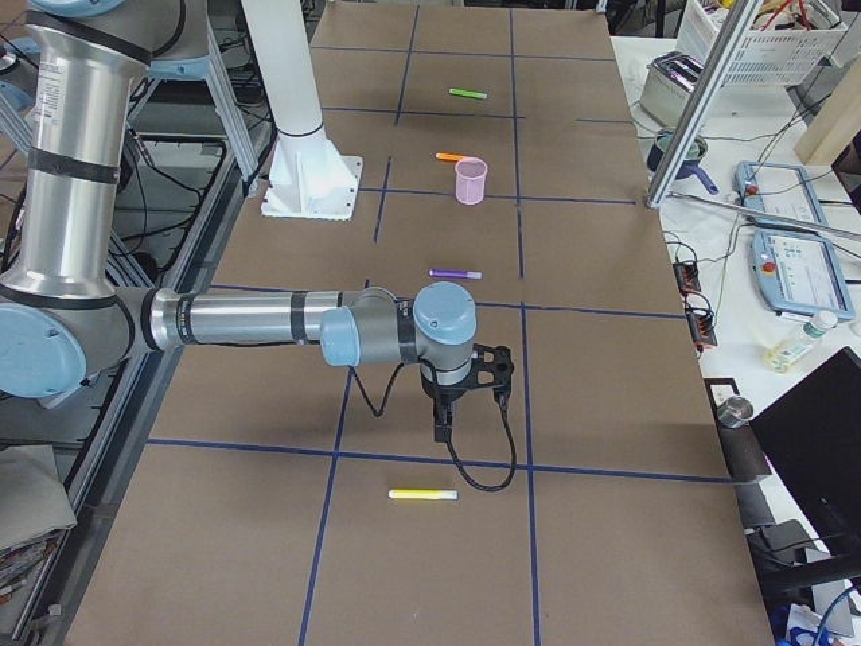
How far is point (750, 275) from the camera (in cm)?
143.5
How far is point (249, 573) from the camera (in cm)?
89.9
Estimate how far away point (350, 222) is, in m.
1.403
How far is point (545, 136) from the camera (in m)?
1.642
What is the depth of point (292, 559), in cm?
91.2
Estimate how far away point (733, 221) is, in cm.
156.0
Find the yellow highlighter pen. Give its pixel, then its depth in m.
(433, 494), 0.973 m
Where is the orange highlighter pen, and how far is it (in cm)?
(439, 155), 157.2 cm
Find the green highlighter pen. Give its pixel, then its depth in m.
(459, 92), 1.777 m
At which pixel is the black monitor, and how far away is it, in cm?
(810, 431), 85.7 cm
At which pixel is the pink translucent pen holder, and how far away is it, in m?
(470, 178), 1.395 m
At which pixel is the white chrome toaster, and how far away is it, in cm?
(670, 81), 174.4 cm
